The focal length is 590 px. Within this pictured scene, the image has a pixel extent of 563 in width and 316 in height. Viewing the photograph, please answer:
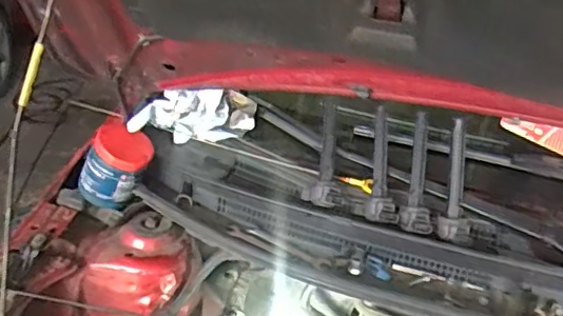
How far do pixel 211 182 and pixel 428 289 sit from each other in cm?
37.4

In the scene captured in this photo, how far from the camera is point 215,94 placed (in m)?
1.00

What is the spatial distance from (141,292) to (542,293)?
1.989ft

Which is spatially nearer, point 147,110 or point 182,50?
point 182,50

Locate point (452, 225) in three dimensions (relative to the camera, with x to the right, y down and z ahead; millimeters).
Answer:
(245, 97, 846)

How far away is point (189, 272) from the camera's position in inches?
39.76

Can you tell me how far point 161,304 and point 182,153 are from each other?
0.828 feet

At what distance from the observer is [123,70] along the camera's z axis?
2.928 feet

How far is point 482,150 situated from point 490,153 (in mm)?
14

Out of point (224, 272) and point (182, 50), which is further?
point (224, 272)

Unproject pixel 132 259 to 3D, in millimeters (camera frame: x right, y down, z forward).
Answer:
(-246, 168, 978)

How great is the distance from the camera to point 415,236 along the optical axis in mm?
851

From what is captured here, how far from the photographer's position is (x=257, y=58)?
2.692ft

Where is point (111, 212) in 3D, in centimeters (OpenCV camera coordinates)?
(-28.3, 9.0, 98.3)

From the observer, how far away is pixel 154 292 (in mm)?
974

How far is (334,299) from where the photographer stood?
1.14m

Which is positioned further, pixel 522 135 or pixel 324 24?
pixel 522 135

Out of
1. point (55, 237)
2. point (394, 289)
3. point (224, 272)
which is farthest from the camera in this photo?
point (224, 272)

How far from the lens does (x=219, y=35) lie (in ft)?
2.59

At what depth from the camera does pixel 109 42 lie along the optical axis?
0.86 m

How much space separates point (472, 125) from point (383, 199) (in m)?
0.20

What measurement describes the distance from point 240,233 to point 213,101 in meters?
0.23

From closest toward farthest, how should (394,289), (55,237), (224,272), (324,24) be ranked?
(324,24), (394,289), (55,237), (224,272)
